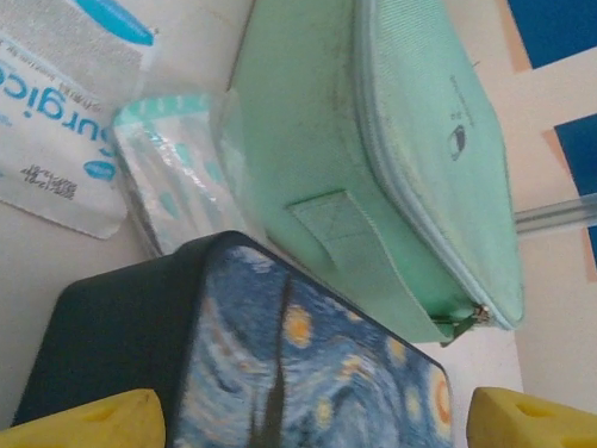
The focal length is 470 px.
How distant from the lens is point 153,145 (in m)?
0.199

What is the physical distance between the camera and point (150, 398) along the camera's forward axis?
8.9 cm

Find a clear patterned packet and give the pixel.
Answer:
(169, 169)

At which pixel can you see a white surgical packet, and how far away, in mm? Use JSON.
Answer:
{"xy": [32, 85], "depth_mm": 163}

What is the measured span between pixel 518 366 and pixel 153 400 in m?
0.723

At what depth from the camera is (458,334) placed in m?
0.293

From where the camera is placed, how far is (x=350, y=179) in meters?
0.211

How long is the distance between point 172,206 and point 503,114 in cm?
46.3

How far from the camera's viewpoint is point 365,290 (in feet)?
0.876

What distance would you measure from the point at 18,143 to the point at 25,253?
3.6cm

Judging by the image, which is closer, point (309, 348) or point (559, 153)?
point (309, 348)

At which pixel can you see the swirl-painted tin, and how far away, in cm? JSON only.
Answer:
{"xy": [306, 347], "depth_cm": 14.1}

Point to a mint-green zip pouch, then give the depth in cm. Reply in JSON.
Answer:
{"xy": [402, 157], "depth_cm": 20.1}

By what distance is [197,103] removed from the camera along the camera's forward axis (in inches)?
9.13

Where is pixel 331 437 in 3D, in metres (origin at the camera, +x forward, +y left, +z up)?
(0.141, -0.010, -0.066)

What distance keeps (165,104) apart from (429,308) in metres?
0.198

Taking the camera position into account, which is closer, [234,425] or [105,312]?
[234,425]

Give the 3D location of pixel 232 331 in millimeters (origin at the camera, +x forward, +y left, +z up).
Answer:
(118, 16, -27)

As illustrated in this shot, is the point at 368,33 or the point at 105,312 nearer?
the point at 105,312

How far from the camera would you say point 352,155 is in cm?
20.3

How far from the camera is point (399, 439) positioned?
17.6cm
